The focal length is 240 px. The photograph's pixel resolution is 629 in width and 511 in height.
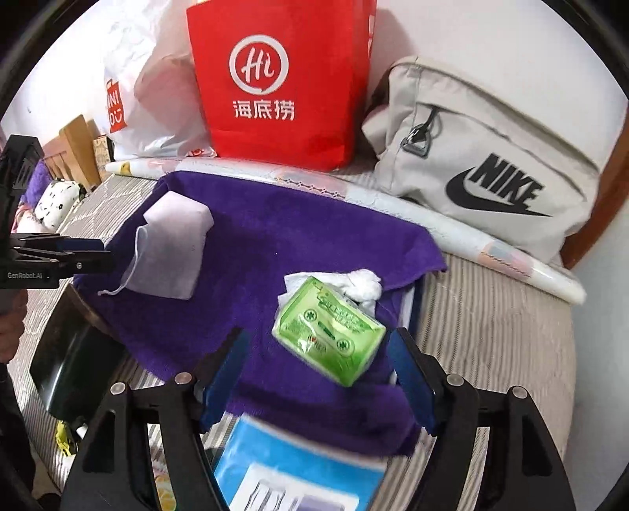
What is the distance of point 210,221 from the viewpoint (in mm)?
235

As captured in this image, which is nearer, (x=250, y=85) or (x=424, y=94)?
(x=424, y=94)

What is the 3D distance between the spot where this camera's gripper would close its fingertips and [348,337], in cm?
4.5

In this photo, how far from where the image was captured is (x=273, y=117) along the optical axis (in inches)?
10.51

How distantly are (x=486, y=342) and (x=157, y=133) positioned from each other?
52.7 cm

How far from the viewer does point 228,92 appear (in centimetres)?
24.8

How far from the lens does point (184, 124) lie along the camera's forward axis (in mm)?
297

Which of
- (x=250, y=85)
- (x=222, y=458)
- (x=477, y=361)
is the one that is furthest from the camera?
(x=250, y=85)

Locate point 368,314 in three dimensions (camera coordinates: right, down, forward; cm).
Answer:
(4.1, 3.9, 19.5)

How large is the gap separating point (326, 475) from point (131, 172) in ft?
1.63

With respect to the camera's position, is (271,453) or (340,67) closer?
(271,453)

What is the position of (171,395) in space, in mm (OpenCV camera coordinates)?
(-49, 42, 61)

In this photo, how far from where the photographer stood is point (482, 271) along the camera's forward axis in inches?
9.58

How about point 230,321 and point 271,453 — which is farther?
point 230,321

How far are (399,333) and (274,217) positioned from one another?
194 millimetres

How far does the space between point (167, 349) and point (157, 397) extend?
0.14 metres

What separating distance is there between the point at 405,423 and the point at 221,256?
22.1 cm

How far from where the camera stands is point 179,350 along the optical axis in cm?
17.5

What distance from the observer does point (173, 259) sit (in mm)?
211

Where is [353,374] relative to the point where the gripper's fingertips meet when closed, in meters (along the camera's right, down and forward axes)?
(0.022, 0.038, 0.027)

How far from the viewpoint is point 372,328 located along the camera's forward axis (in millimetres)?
171

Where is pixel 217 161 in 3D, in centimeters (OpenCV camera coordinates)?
(-13.7, -14.1, 28.1)

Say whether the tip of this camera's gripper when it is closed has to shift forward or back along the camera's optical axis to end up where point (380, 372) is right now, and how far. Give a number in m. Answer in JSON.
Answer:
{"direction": "forward", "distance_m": 0.039}

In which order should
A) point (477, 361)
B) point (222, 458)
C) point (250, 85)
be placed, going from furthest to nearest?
point (250, 85) → point (477, 361) → point (222, 458)

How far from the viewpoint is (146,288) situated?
0.20 m

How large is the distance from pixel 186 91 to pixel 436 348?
1.586ft

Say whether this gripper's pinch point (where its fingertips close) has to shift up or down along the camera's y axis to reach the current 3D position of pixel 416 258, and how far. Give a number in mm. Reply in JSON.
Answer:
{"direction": "up", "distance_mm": 44}
